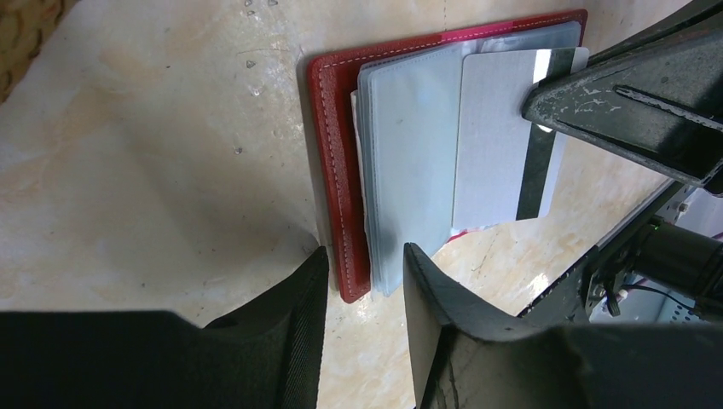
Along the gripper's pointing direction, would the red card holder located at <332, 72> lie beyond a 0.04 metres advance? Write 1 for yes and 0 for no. 0
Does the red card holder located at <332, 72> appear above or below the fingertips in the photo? Above.
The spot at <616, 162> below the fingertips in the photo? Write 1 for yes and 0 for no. 0.
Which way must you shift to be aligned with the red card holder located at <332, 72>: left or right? Left.
